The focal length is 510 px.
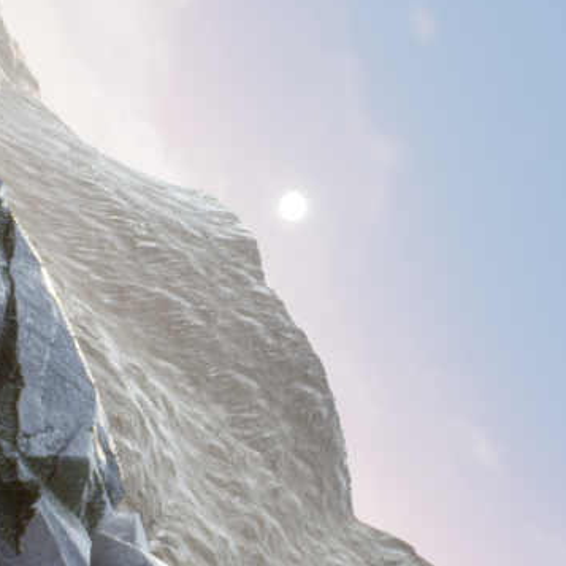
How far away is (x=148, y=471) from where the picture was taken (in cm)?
3660

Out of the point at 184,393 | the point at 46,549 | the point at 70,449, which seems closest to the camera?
the point at 46,549

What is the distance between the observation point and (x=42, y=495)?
12146mm

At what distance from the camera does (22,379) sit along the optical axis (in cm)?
1333

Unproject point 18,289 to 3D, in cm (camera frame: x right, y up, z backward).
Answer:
(-786, -24, -1452)

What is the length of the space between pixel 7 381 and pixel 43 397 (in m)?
1.10

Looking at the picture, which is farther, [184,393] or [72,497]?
[184,393]

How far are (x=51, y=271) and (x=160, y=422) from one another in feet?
88.4

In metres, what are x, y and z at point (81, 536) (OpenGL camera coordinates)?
(-6.10, -7.64, -13.82)

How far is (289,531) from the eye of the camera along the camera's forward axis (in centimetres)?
6842

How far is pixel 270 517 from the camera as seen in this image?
213 ft

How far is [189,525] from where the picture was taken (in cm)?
4024

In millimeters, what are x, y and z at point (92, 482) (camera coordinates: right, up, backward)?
(-6372, -6652, -15567)

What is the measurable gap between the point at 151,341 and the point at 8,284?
64.7m

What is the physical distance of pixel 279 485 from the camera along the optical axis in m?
75.0

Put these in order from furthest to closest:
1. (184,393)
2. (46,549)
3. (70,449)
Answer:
(184,393) → (70,449) → (46,549)

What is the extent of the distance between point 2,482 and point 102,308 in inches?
2532

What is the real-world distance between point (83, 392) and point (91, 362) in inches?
991

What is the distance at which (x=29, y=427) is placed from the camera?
12774 millimetres

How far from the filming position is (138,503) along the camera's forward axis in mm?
32138

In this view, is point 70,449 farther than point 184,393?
No

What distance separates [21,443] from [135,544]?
10.5 metres
